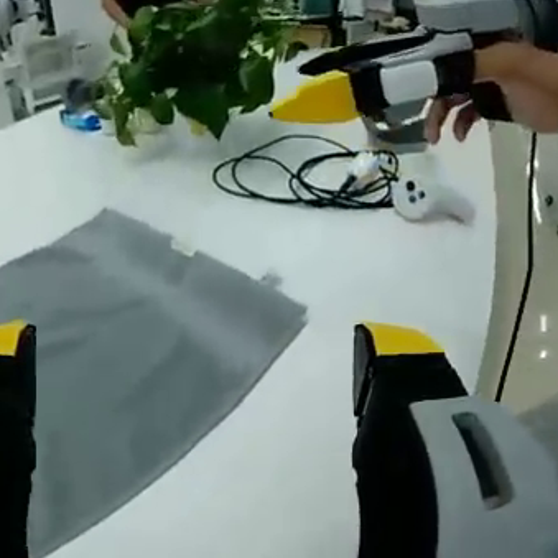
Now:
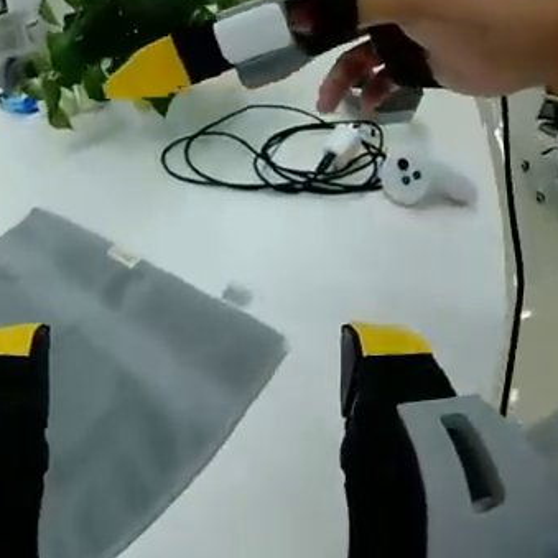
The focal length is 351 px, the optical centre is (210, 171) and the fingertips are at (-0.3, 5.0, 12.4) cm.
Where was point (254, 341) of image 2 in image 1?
[283, 312]
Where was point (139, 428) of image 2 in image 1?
[189, 373]
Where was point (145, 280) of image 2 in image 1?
[201, 266]
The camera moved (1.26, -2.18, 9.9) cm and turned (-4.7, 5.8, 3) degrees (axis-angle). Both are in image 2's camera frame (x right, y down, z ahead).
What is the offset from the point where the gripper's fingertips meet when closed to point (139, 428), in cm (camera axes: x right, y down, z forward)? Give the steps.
In image 1: (189, 373)
Lens distortion: too large to triangulate
Estimated depth ≈ 20.0 cm
Right of the camera ≈ -5.2 cm
Down from the camera ≈ 18.6 cm
From the fingertips = (right, down, depth) - fingertips = (-5.2, 18.6, 20.0) - (-0.3, 5.0, 12.4) = (-4.9, 13.6, 7.6) cm
Between the fingers? no
